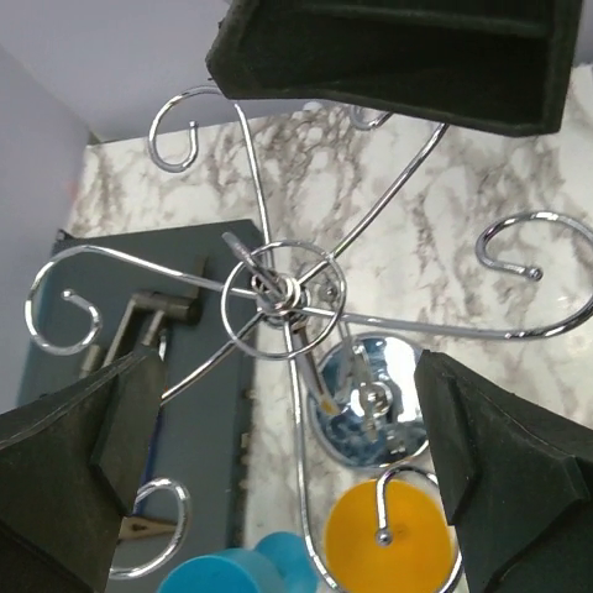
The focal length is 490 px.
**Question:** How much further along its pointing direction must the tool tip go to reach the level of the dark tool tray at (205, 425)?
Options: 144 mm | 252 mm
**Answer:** 144 mm

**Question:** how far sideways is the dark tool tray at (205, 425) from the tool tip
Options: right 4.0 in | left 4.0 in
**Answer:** left 4.0 in

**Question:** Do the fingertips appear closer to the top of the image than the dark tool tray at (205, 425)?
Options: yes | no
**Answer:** yes

